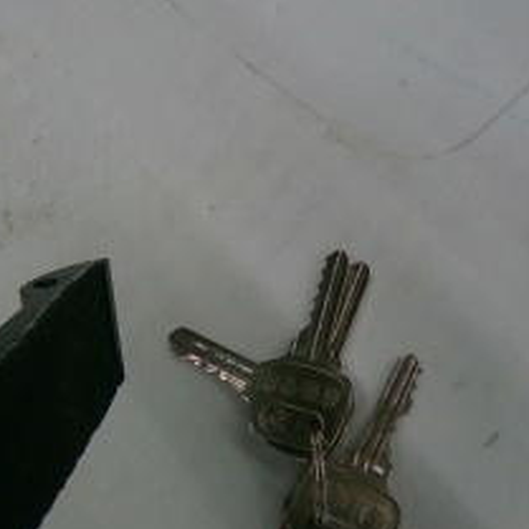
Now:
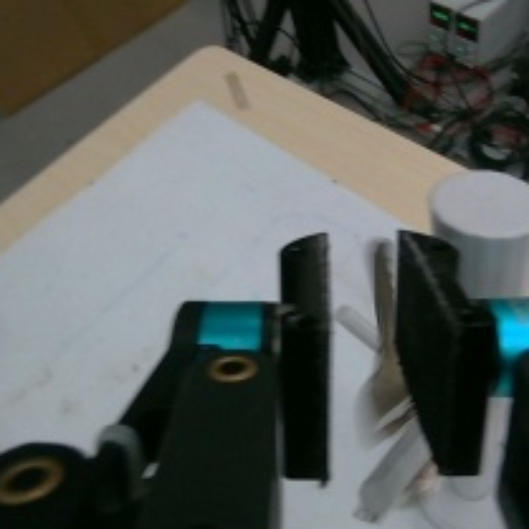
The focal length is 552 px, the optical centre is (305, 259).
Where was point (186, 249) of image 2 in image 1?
out of view
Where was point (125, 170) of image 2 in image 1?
out of view
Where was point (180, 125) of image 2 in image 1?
out of view
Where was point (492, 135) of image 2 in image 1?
out of view
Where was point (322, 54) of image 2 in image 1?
out of view
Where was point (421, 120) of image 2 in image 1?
out of view
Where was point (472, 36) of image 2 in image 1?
out of view
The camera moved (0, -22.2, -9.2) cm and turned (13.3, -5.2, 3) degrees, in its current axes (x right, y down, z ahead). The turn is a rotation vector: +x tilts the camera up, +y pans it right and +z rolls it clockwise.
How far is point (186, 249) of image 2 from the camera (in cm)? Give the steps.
Same point in image 1: out of view, so can't triangulate
Depth ≈ 44.8 cm
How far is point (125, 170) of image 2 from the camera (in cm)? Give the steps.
Same point in image 1: out of view, so can't triangulate
Depth ≈ 51.9 cm
